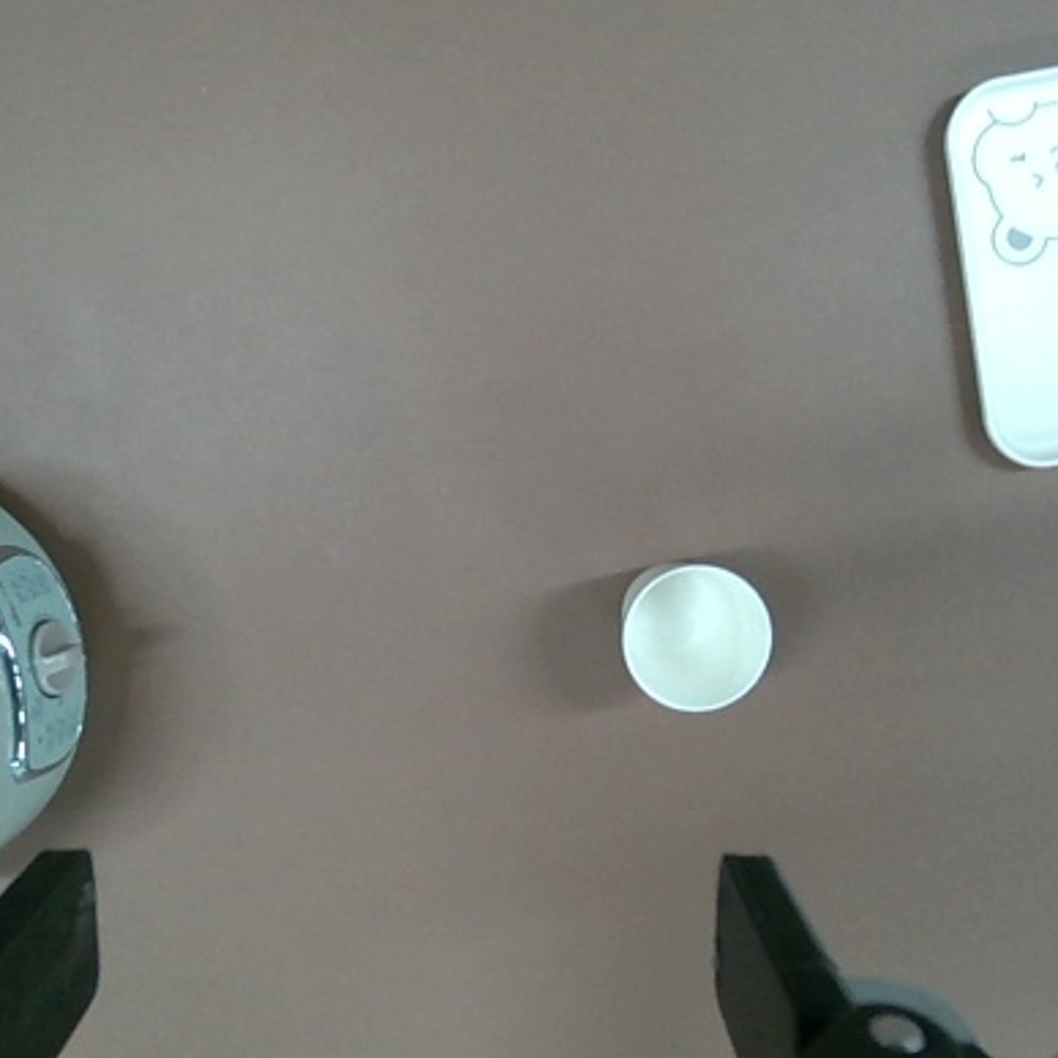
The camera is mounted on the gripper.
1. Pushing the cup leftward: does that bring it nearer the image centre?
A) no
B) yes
B
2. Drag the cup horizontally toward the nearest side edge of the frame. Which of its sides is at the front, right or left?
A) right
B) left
A
